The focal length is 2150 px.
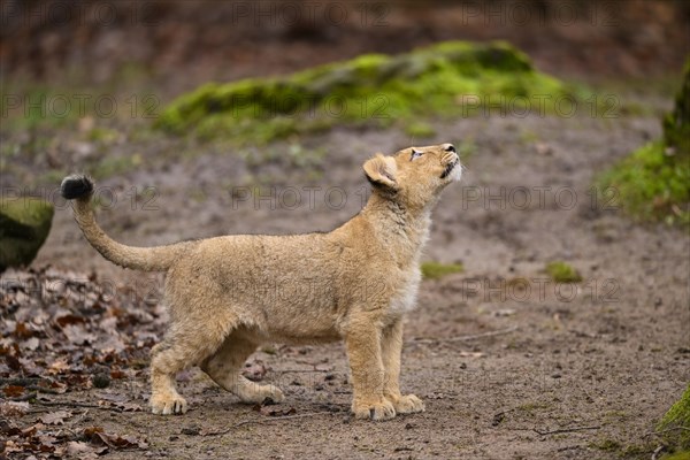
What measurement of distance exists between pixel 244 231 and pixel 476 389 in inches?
488

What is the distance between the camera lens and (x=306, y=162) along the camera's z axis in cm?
3612

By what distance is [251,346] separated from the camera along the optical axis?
18531 mm

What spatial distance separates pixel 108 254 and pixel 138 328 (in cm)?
489

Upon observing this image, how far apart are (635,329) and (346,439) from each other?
776cm

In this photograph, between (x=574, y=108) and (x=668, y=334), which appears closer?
(x=668, y=334)

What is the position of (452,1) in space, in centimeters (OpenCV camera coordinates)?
(281, -596, 5603)

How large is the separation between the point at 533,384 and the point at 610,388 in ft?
2.91

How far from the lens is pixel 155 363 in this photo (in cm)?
1753

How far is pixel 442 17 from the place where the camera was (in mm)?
55250

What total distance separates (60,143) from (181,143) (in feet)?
10.0

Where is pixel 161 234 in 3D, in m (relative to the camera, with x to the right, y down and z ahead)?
(-2.64, 0.06, 30.86)

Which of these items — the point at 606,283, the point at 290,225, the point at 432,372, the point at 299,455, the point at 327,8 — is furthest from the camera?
the point at 327,8

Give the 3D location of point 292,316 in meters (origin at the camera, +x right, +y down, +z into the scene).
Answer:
(-0.43, 0.72, 17.75)

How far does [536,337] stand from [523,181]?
11.7m

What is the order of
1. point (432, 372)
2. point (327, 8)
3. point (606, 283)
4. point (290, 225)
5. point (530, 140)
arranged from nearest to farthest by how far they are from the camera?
point (432, 372) → point (606, 283) → point (290, 225) → point (530, 140) → point (327, 8)

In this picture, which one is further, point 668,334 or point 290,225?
point 290,225

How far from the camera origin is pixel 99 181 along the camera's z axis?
36.1 meters

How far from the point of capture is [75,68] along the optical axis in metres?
53.2

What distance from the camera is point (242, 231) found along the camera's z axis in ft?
101

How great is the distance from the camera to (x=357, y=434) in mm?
16094

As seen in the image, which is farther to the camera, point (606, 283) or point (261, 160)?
point (261, 160)

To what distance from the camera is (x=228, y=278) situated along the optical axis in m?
17.7
